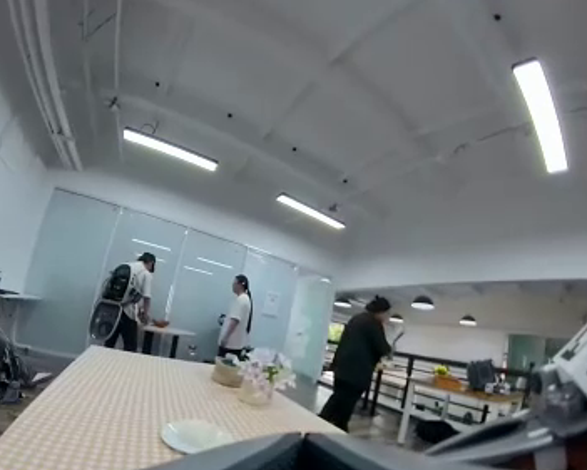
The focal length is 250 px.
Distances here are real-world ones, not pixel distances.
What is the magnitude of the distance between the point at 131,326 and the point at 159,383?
224.4cm

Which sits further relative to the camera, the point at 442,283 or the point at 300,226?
the point at 300,226

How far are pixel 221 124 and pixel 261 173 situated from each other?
3.874 feet

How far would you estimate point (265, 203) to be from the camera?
4966mm

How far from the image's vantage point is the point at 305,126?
3632 millimetres

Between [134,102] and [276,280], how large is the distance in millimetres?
3642

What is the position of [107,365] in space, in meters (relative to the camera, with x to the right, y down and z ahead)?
(-0.697, 0.436, 0.717)

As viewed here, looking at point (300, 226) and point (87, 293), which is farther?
point (300, 226)

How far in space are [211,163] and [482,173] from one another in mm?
3860

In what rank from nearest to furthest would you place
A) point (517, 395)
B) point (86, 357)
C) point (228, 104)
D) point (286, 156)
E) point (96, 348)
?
point (86, 357) → point (96, 348) → point (517, 395) → point (228, 104) → point (286, 156)

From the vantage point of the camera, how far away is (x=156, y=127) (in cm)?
357.8

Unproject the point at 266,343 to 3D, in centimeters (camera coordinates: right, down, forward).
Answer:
(-49.8, 195.0, 424.8)

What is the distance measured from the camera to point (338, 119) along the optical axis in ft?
11.150

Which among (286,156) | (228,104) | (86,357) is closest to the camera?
(86,357)

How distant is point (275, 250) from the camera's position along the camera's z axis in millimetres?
4862

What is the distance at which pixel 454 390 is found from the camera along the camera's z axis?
1782 mm

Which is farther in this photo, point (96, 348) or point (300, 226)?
point (300, 226)

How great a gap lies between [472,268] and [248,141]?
3.737 meters

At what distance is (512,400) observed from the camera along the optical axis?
4.527 ft

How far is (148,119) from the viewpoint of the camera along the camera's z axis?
3499mm

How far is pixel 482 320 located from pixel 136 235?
7.307m

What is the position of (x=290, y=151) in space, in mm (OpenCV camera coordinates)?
(-53, -1326, 4082)

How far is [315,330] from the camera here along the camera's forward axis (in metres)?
4.805
